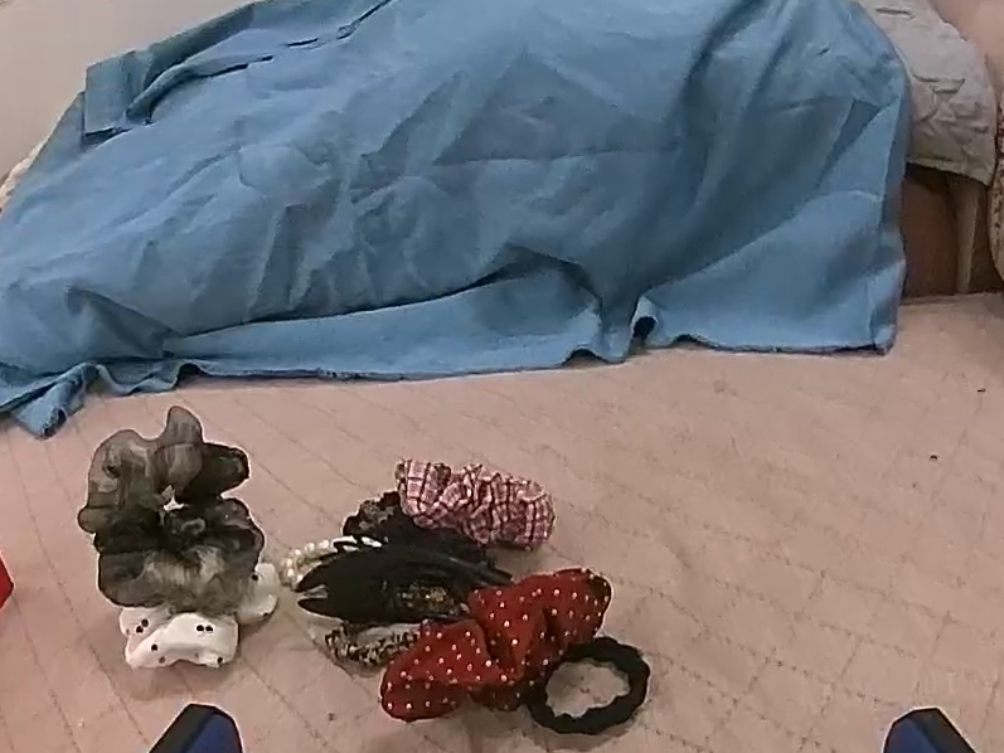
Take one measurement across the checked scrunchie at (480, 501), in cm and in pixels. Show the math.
Physical size ≈ 8.2 cm
Edges: (396, 478), (553, 527)
Size in pixels = √((553 - 396)² + (527 - 478)²) = 164 px
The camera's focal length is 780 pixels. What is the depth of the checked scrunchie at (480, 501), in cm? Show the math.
Depth = focal length × physical size / size in pixels = 780 × 8.2 / 164 = 39.0 cm
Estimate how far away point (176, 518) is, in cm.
34.8
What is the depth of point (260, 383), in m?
0.636
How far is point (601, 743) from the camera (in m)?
0.308
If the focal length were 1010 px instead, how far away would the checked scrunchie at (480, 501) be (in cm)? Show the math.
Depth = focal length × physical size / size in pixels = 1010 × 8.2 / 164 = 50.5 cm
